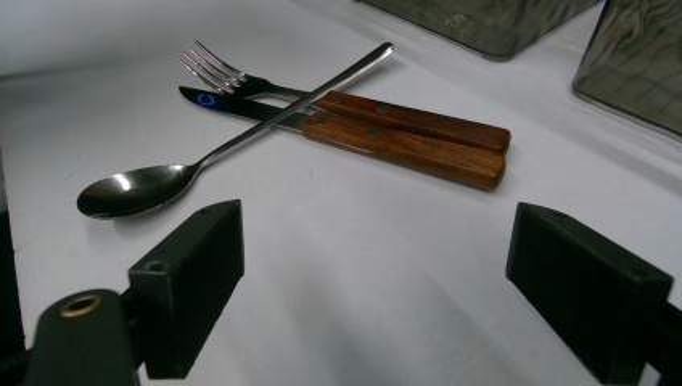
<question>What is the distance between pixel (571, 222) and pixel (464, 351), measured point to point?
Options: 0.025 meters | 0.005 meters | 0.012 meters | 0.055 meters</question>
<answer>0.055 meters</answer>
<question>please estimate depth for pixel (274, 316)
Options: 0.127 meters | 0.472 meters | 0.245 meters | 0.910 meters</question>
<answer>0.127 meters</answer>
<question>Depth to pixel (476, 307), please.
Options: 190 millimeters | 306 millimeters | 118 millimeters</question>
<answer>118 millimeters</answer>
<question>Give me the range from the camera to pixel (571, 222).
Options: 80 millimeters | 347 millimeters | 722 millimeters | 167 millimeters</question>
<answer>80 millimeters</answer>
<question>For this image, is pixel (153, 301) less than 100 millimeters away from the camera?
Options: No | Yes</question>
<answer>Yes</answer>
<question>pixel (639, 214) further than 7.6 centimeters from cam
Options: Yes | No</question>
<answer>Yes</answer>
